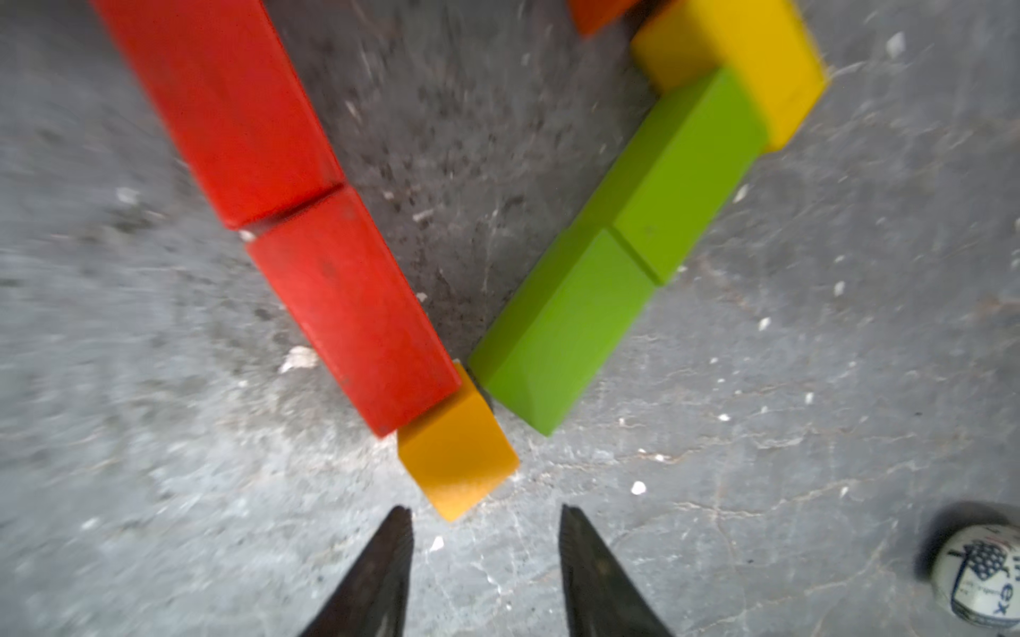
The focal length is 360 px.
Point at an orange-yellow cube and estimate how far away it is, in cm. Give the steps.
Location: (458, 447)
Edges: (428, 410), (489, 492)
Apparent size = √((489 - 428)² + (492 - 410)²) = 102 px
Physical size ≈ 3.2 cm
Distance from the camera = focal length × physical size / apparent size = 360 × 3.2 / 102 = 11.3 cm
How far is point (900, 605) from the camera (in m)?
0.271
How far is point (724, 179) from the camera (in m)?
0.117
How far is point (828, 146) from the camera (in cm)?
16.4
